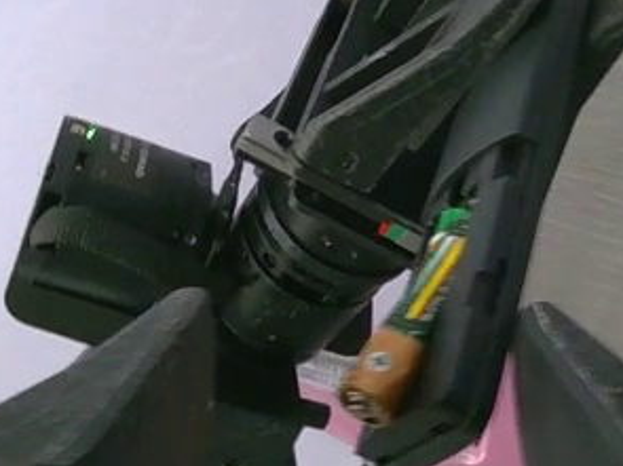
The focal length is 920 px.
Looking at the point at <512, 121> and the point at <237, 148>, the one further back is the point at <237, 148>.
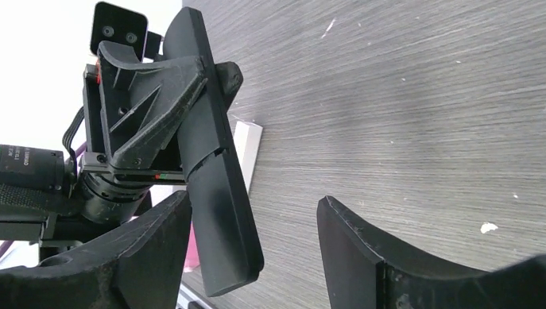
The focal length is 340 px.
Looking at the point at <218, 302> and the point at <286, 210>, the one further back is the point at <218, 302>.
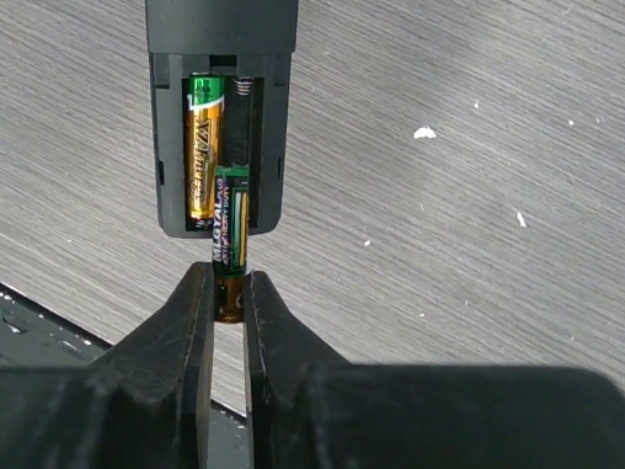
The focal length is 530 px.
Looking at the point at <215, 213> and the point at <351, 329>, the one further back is the point at <351, 329>.
